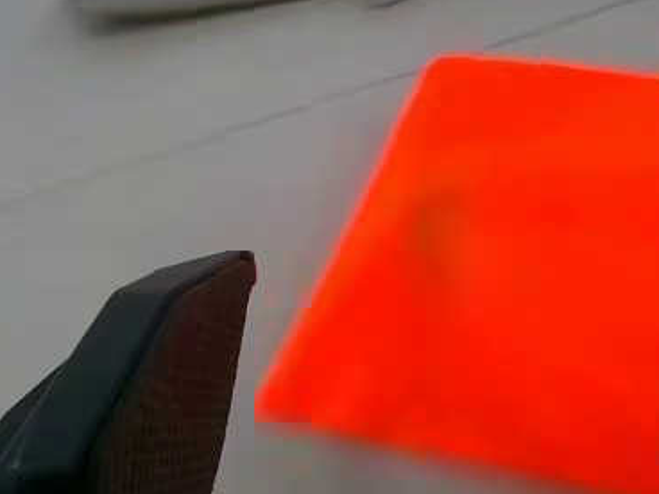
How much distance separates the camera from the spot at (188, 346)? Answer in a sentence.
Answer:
The camera sees the spot at (188, 346) at a depth of 3.1 inches.
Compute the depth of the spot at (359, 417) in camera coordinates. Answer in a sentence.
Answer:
The picture puts the spot at (359, 417) at a depth of 6.4 inches.
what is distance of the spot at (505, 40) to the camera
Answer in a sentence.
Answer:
The spot at (505, 40) lies at roughly 12.6 inches from the camera.
